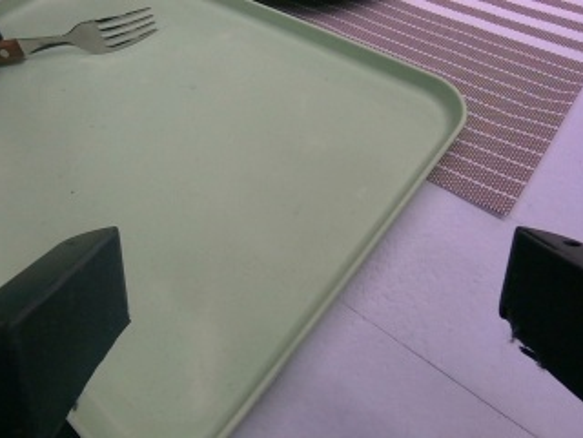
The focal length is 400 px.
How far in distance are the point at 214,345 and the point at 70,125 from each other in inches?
7.25

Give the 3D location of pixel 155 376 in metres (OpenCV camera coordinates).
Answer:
(-0.060, 0.070, 0.172)

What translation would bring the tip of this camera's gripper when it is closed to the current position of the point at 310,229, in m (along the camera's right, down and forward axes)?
(0.006, -0.001, 0.097)

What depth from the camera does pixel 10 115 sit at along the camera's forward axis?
0.27 metres

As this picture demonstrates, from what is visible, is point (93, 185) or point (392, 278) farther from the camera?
point (93, 185)

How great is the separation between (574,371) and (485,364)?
107mm

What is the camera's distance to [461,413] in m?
0.16

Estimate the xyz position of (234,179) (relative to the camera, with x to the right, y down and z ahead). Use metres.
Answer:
(-0.033, -0.023, 0.229)

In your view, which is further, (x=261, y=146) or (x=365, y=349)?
(x=261, y=146)

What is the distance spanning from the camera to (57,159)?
0.24m

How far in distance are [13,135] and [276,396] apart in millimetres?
238

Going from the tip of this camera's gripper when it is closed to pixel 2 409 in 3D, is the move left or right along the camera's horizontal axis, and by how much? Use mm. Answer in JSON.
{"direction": "left", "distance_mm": 47}

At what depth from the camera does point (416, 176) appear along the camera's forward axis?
0.22m

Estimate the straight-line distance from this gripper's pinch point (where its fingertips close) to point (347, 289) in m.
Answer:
0.09

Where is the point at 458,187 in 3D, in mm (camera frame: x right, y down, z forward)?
(92, -18, 222)

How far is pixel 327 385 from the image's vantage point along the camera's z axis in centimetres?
17.1

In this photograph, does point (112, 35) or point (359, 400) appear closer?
point (359, 400)

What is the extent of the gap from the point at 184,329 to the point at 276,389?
0.164ft

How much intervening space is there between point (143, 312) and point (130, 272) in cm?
2.4

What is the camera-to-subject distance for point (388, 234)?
0.21 meters

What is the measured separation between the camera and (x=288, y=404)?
0.17 metres

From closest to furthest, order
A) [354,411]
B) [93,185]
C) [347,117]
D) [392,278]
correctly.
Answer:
[354,411] < [392,278] < [93,185] < [347,117]

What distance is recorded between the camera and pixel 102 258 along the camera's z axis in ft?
0.26

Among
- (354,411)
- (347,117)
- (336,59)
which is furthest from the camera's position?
(336,59)

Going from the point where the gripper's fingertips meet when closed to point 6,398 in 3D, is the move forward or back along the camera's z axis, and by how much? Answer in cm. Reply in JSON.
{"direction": "back", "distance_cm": 5.6}

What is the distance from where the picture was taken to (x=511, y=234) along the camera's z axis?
20.7 centimetres

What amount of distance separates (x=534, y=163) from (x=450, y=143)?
0.164 feet
